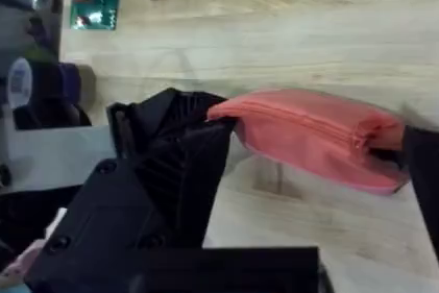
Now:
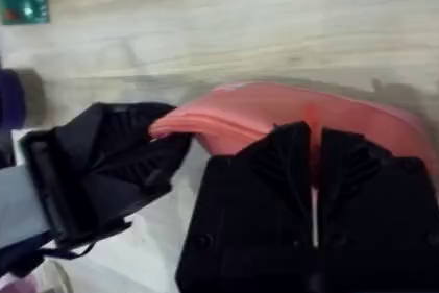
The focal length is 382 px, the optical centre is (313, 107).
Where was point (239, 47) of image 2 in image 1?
[275, 64]
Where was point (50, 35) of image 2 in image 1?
[113, 41]
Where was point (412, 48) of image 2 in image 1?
[404, 76]
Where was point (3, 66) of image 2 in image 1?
[62, 61]
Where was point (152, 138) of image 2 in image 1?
[207, 118]
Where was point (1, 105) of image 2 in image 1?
[61, 91]
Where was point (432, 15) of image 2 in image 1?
[419, 54]
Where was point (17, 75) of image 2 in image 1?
[77, 69]
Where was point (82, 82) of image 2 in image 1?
[134, 81]
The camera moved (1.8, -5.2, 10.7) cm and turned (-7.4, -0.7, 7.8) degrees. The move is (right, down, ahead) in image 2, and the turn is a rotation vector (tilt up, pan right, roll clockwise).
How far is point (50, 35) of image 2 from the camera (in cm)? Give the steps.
In image 1: (113, 41)
Lens distortion: small
With the camera's turn undone = (113, 41) rotated by (7.4, 0.7, -7.8) degrees = (103, 18)
Disparity in x = 103 − 50 = 53 px
Pixels from centre = 103 − 313 = -210 px
Depth = (focal length × move right − pixels from centre × move ahead) ÷ disparity = (382 × 1.8 − (-210) × 10.7) ÷ 53 = (687.6 − (-2247)) ÷ 53 = 2934.6 ÷ 53 = 55.4 cm
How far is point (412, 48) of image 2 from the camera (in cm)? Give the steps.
In image 1: (404, 76)
Lens distortion: small
With the camera's turn undone = (404, 76) rotated by (7.4, 0.7, -7.8) degrees = (402, 13)
Disparity in y = 13 − 48 = -35 px
Pixels from centre = 13 − 107 = -94 px
Depth = (focal length × move down − pixels from centre × move ahead) ÷ disparity = (382 × (-5.2) − (-94) × 10.7) ÷ (-35) = (-1986.4 − (-1005.8)) ÷ (-35) = -980.6 ÷ (-35) = 28.0 cm
